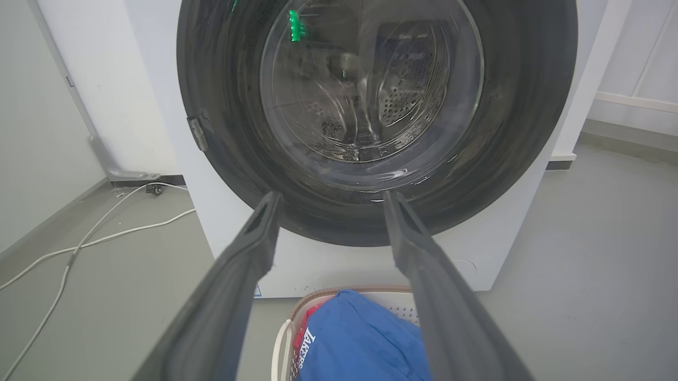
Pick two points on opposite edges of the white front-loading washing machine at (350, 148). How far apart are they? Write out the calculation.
Actual size: about 59.9 cm
Edges: (175, 148), (552, 148)
Size in pixels = 552 - 175 = 377 px
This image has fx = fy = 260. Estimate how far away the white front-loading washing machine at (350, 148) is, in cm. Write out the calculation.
Distance = focal length * actual size / size in pixels = 260 * 59.9 / 377 = 41.3 cm
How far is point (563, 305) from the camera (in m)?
0.589
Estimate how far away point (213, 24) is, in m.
0.297
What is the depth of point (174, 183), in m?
1.121
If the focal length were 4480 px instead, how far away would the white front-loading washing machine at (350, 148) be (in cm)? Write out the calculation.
Distance = focal length * actual size / size in pixels = 4480 * 59.9 / 377 = 711.8 cm
